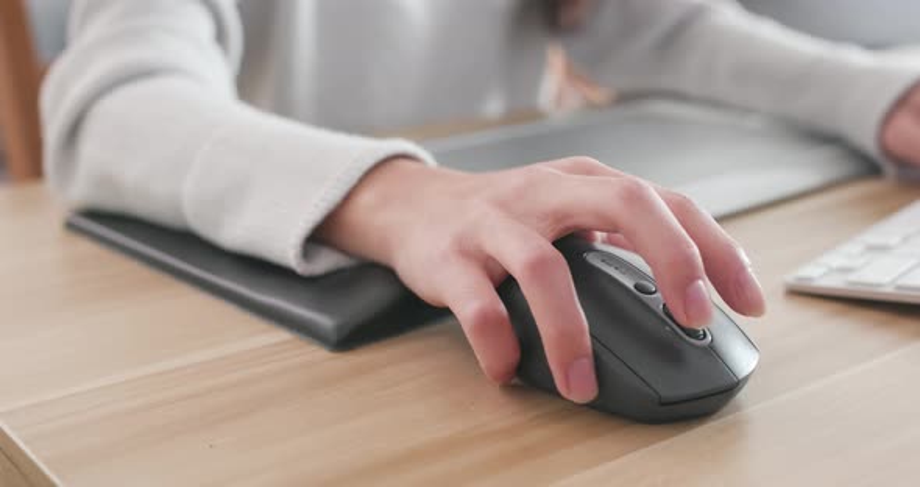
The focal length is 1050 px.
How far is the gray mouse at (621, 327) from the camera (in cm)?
42.3
